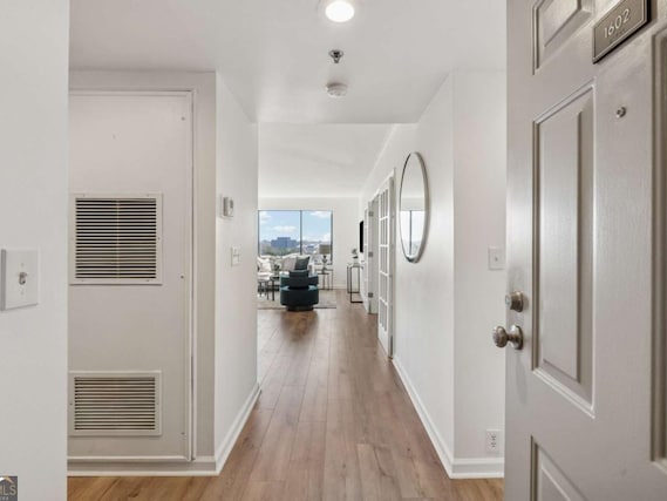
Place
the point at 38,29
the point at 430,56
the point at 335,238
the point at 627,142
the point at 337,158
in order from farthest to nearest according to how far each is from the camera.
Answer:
the point at 335,238 → the point at 337,158 → the point at 430,56 → the point at 38,29 → the point at 627,142

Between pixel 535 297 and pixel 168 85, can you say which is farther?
pixel 168 85

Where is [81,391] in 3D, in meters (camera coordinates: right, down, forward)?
(-1.40, 0.78, 1.94)

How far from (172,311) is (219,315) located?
0.83 ft

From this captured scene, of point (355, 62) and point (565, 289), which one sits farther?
point (355, 62)

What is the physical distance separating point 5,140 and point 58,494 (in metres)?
0.74

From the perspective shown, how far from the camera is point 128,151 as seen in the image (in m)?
1.93

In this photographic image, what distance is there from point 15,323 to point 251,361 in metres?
2.31

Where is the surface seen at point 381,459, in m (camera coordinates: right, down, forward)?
(0.27, 1.20, 2.10)

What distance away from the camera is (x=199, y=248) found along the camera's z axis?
197cm

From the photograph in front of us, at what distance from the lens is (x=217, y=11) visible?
148 centimetres

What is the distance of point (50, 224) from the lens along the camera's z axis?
29.4 inches

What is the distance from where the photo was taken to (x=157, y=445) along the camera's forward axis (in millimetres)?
1957

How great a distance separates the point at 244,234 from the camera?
2.64 m

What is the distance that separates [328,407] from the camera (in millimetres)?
2745

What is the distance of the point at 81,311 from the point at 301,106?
1.84m

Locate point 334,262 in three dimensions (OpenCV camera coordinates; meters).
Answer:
(0.02, 0.32, 9.96)

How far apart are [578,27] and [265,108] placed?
2.11m

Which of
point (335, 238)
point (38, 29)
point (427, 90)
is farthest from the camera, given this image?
point (335, 238)

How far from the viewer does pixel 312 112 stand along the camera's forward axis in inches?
101

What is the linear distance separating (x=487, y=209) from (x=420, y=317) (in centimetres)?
108

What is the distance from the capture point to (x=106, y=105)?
1932mm

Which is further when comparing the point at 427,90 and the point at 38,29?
the point at 427,90
